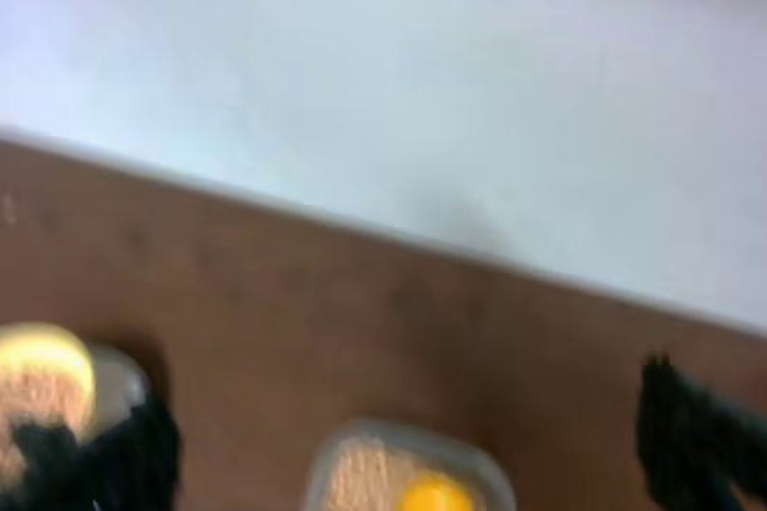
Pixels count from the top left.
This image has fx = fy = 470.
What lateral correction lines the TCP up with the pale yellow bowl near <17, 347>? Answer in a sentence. The TCP must translate sideways to align with the pale yellow bowl near <17, 347>, by 30.4 cm left.
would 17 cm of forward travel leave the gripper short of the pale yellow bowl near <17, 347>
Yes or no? yes
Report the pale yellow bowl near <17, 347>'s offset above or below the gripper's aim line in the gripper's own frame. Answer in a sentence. In the gripper's own frame, the vertical correction needed to align with the pale yellow bowl near <17, 347> is 15.3 cm down.
